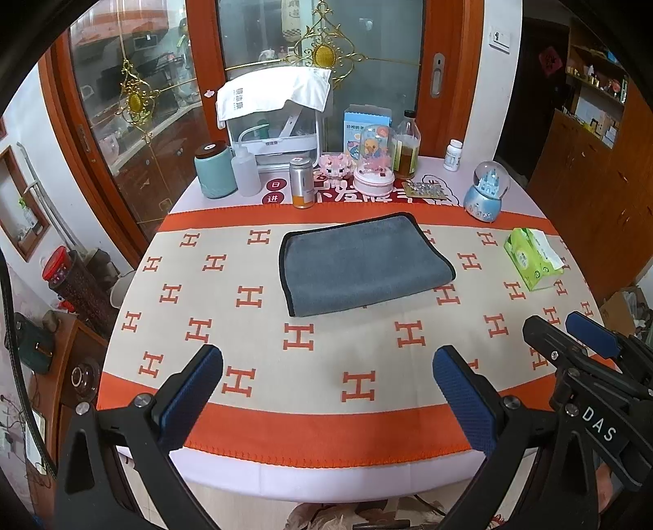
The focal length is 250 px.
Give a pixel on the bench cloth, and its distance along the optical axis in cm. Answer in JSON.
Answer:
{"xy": [364, 268], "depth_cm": 43.7}

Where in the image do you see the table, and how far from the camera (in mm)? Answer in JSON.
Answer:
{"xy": [327, 469], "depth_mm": 255}

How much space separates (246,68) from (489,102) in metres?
0.797

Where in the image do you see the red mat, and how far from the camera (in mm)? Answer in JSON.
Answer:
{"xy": [272, 199], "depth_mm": 594}

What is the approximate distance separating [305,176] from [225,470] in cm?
55.2

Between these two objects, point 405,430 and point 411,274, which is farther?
point 411,274

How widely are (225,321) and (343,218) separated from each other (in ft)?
1.062

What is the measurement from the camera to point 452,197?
23.58 inches

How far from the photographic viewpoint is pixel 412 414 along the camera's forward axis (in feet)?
0.968

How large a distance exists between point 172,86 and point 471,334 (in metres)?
1.096

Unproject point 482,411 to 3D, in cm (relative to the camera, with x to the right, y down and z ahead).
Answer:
(5.5, 4.7, 6.6)

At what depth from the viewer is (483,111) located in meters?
0.589

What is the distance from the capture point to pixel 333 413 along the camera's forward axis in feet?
0.994

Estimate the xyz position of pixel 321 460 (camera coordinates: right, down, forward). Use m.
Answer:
(-0.004, 0.238, 0.263)

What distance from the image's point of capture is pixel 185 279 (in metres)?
0.446

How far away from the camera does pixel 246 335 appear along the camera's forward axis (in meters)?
0.377

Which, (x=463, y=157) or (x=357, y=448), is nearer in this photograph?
(x=357, y=448)

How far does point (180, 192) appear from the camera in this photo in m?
0.943

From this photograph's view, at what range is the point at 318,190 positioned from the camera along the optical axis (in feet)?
2.003

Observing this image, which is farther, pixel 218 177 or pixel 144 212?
pixel 144 212
